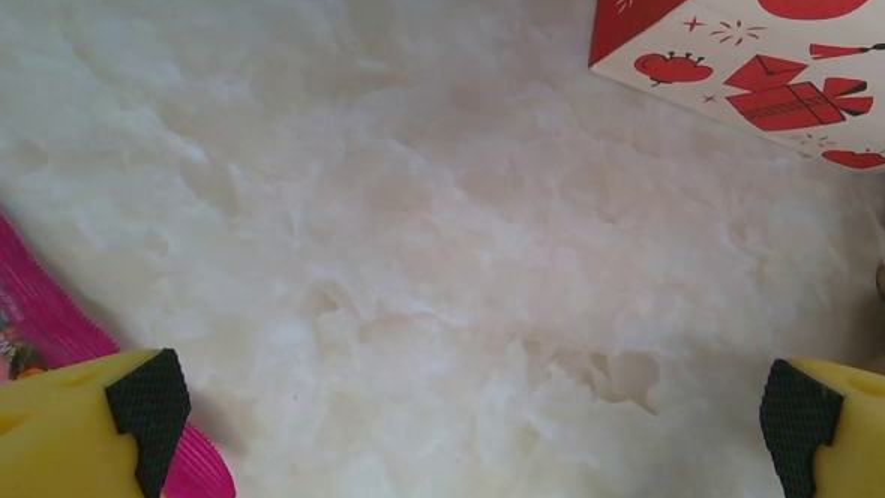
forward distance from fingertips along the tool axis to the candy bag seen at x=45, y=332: 7.3 cm.
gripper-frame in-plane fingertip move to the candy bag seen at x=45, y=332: Left: 13.6 cm; down: 5.6 cm.
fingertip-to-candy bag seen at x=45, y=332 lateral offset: Left: 13.6 cm.
